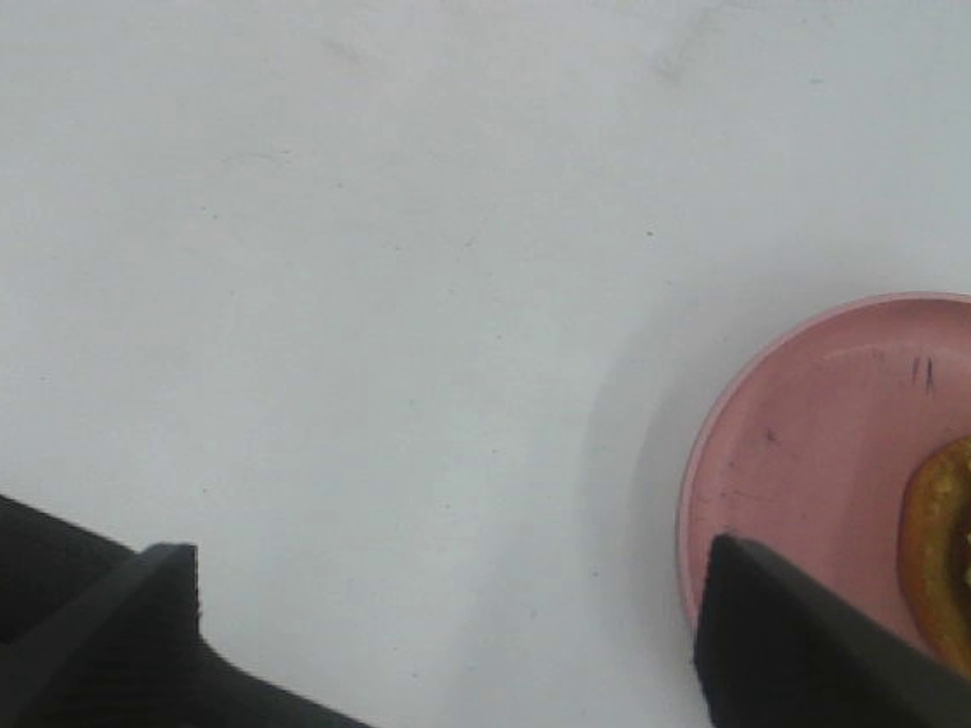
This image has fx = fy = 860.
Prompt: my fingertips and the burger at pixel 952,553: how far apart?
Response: about 10.6 inches

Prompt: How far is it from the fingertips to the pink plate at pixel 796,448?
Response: about 10.5 inches

